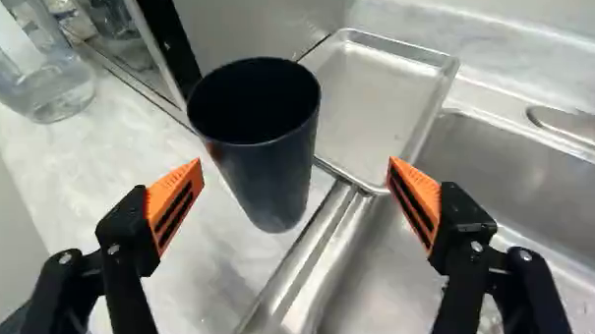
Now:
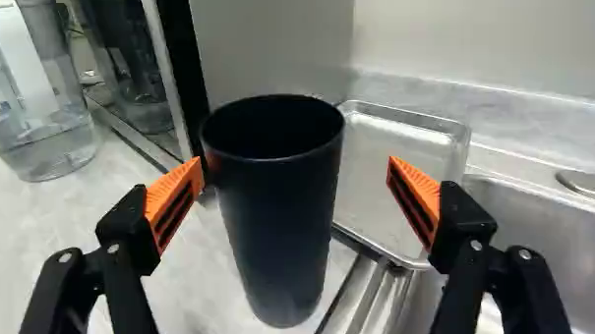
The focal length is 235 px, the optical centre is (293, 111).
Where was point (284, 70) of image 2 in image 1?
[271, 7]
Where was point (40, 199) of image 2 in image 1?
[57, 140]
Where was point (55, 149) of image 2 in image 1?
[55, 91]
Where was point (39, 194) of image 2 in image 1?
[54, 135]
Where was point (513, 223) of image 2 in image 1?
[476, 149]
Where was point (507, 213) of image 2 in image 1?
[472, 140]
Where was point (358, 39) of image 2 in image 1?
out of view
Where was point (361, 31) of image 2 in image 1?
out of view
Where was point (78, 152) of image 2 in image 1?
[78, 91]
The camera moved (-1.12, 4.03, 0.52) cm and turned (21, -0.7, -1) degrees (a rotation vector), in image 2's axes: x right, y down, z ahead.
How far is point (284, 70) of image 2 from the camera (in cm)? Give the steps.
Match in image 1: (271, 7)
Lens distortion: small
Without the rotation = (271, 7) rotated by (-21, 0.7, 1) degrees = (277, 99)
Shift in y = 99 - 70 = 29 px
Pixels from centre = 99 - 111 = -12 px
Depth = (focal length × move down - pixels from centre × move ahead) / shift = (235 × 4.03 - (-12) × 0.52) / 29 = (947.05 - (-6.24)) / 29 = 953.29 / 29 = 32.9 cm
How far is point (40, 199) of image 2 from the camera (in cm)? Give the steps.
Match in image 1: (57, 140)
Lens distortion: too large to triangulate
Depth ≈ 31.7 cm
